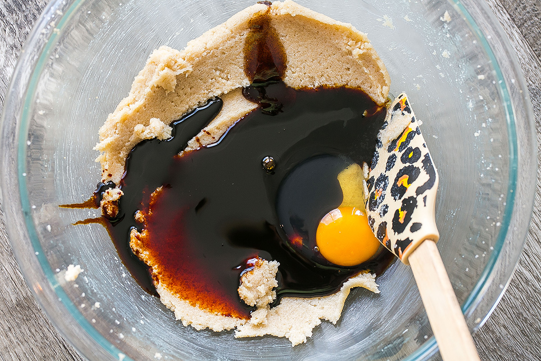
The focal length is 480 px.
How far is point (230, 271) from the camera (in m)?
0.31
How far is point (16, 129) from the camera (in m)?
0.28
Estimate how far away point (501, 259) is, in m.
0.28
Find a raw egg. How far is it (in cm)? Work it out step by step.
Pixel: (346, 237)
Opposite edges: (323, 217), (370, 257)
Size in the image = sqrt((370 - 323)^2 + (257 - 217)^2) = 62 px
Actual size: about 3.9 cm
Distance = focal length * actual size / size in the image = 480 * 3.9 / 62 = 30.2 cm
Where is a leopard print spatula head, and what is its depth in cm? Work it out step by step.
Pixel: (401, 184)
Opposite edges: (400, 94), (406, 263)
Size in the image = sqrt((406 - 400)^2 + (263 - 94)^2) = 169 px
Actual size: about 9.4 cm
Distance = focal length * actual size / size in the image = 480 * 9.4 / 169 = 26.7 cm
